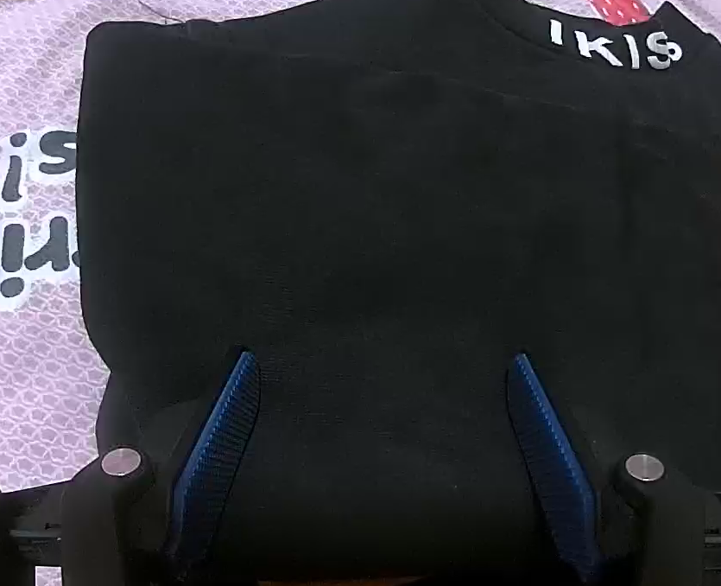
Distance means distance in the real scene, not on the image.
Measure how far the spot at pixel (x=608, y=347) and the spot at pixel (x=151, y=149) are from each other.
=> 13.2 cm
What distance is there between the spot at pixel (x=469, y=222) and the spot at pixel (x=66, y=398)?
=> 11.4 cm
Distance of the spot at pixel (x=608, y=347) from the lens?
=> 13.2 cm
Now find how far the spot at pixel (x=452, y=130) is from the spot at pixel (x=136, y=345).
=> 10.5 cm
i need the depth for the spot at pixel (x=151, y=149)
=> 12.9 cm
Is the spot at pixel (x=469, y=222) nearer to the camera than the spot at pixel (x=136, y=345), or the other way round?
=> The spot at pixel (x=136, y=345)
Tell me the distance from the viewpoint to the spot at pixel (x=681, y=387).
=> 12.8 cm
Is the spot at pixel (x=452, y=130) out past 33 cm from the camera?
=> No
